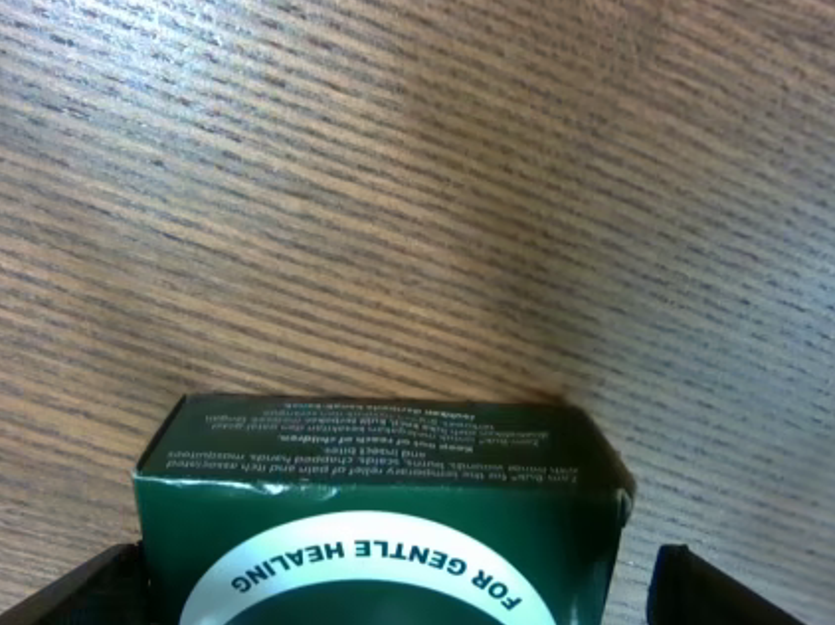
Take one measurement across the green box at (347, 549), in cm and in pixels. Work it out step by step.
Real size: about 6.2 cm
Opposite edges: (145, 549), (616, 549)
Size in the image = 616 - 145 = 471 px
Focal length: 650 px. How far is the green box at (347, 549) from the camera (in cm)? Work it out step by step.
Distance from the camera = focal length * real size / size in the image = 650 * 6.2 / 471 = 8.6 cm
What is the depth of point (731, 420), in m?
0.11
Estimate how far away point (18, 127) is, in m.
0.09
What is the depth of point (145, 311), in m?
0.10
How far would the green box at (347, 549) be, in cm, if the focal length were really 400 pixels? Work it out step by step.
Distance from the camera = focal length * real size / size in the image = 400 * 6.2 / 471 = 5.3 cm
